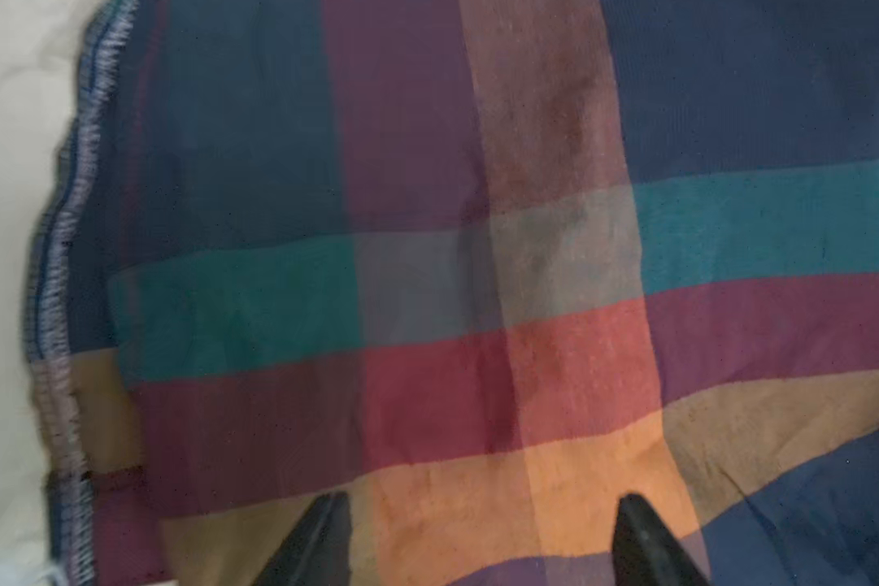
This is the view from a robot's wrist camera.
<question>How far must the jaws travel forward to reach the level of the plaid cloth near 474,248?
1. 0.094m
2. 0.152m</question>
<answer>1.</answer>
